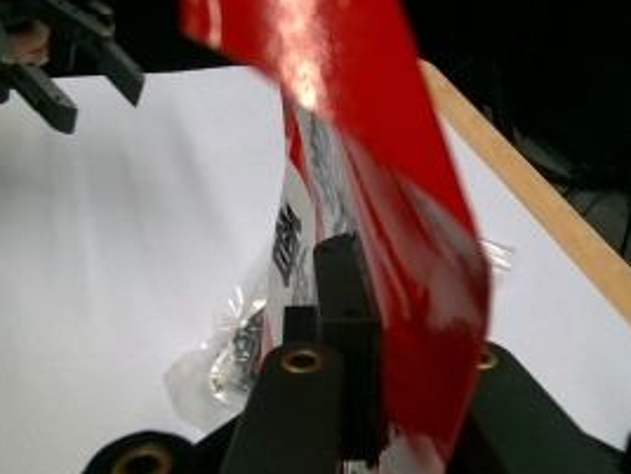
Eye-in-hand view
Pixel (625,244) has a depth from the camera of 1509 millimeters.
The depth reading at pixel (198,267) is 403 millimeters.
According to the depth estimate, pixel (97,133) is 502 millimeters from the camera.
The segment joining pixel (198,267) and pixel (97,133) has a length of 202 millimeters.
